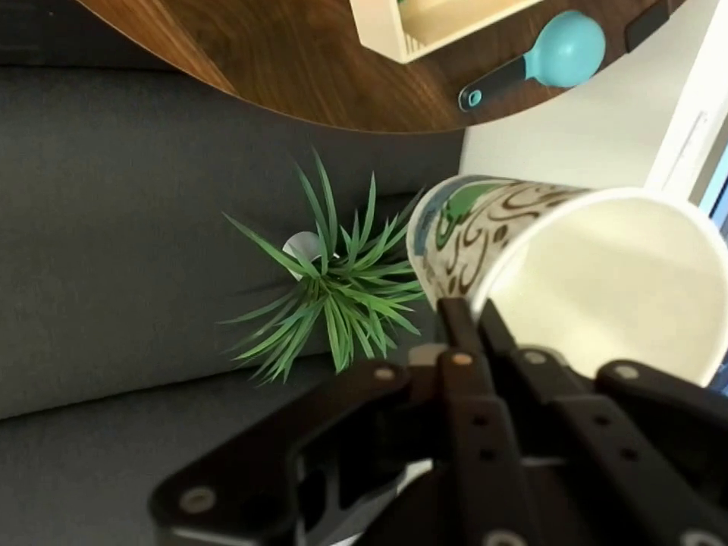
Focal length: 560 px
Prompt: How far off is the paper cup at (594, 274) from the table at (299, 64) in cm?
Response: 26.5 cm.

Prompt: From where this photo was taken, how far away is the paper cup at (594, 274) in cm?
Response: 21.4 cm.

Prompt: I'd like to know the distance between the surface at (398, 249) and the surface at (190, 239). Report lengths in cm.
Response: 43.2 cm.

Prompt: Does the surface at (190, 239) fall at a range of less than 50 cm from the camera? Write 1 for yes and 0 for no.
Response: 0

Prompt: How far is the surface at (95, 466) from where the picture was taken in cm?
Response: 116.9 cm.

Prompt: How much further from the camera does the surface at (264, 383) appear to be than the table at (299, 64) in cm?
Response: 98.1 cm.

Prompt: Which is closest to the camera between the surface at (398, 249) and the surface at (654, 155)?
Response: The surface at (654, 155).

